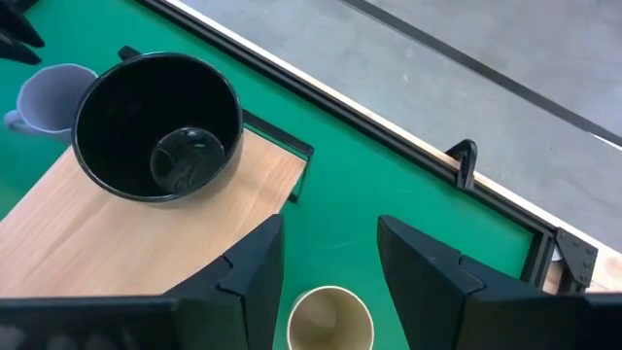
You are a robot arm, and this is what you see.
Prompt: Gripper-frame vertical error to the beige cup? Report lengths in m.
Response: 0.237m down

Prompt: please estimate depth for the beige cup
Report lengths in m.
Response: 0.370m

